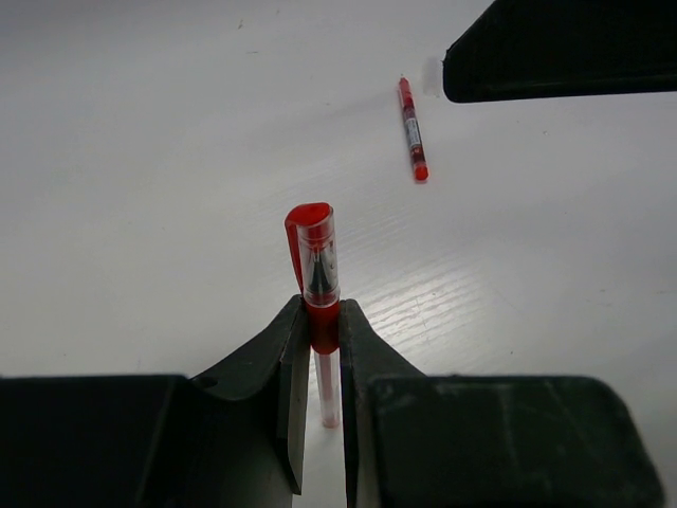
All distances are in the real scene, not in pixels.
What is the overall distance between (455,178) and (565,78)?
20.3 cm

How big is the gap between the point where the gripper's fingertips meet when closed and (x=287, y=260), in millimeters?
119

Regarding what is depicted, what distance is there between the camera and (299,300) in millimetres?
137

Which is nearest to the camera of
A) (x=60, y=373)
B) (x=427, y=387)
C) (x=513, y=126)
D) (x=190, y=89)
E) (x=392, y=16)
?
(x=427, y=387)

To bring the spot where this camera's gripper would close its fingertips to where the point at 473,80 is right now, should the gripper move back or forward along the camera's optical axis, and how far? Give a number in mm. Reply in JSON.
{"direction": "back", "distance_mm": 38}

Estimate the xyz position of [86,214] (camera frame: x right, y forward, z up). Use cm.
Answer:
(-17.7, 28.4, 3.2)

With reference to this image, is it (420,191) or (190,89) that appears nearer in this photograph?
(420,191)

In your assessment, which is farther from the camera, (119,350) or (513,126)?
(513,126)

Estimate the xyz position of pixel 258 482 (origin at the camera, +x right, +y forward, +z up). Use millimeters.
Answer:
(-14, 67, -36)

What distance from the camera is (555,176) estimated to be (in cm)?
30.6

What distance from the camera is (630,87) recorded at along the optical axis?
0.321 feet

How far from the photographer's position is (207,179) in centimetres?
30.2

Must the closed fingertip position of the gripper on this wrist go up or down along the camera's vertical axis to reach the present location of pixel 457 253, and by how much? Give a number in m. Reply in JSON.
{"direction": "up", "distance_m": 0.021}

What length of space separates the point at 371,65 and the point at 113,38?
258 millimetres

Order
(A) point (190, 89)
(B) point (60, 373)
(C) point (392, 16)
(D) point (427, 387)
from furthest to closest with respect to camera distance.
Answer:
(C) point (392, 16) → (A) point (190, 89) → (B) point (60, 373) → (D) point (427, 387)

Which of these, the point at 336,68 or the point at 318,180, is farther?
the point at 336,68

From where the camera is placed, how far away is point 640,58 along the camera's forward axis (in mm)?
97

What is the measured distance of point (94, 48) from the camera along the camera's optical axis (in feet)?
1.301

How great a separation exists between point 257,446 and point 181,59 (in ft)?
1.366

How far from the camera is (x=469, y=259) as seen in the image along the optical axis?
0.870ft

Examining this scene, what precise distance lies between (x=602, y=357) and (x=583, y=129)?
0.654 ft

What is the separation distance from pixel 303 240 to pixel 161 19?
0.444 metres

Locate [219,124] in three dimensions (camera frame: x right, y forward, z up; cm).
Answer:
(-9.9, 33.6, 11.1)

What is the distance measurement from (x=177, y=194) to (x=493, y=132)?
249mm

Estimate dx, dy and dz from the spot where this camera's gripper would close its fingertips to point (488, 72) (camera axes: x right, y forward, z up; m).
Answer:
(0.045, -0.040, 0.066)

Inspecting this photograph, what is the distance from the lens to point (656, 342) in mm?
234

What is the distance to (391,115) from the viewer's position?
0.343m
